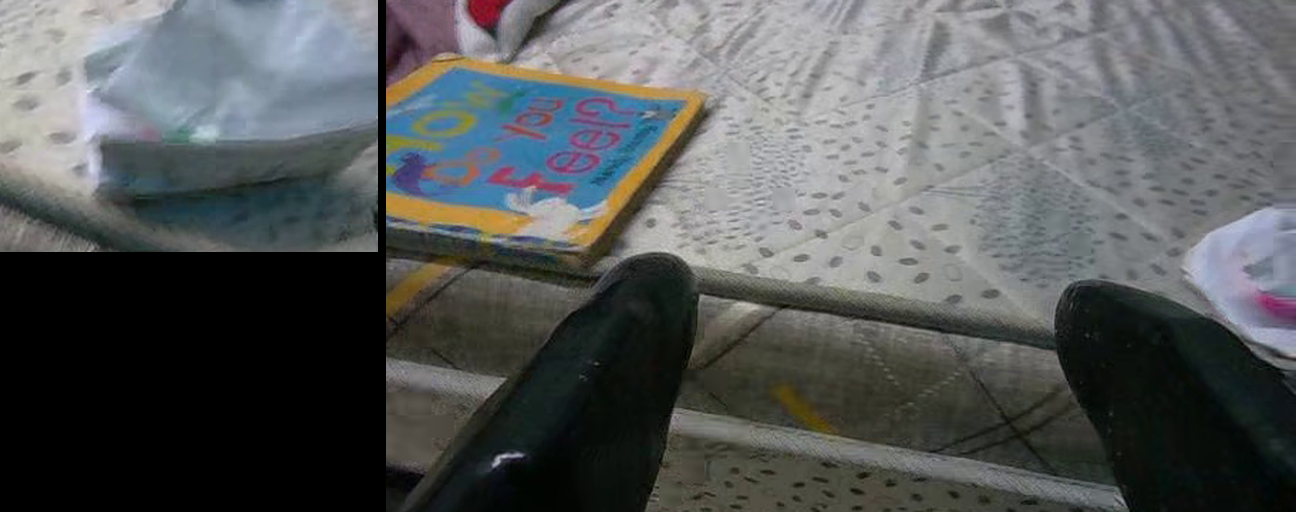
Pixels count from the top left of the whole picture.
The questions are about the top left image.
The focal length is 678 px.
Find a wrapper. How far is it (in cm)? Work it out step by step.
Pixel: (243, 102)
Opposite edges: (155, 17), (288, 178)
Size in pixels = √((288 - 155)² + (178 - 17)²) = 209 px
Actual size ≈ 5.6 cm
Depth = focal length · actual size / size in pixels = 678 · 5.6 / 209 = 18.2 cm
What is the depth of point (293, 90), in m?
0.173
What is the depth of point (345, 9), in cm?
23.4
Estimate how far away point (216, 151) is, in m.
0.168
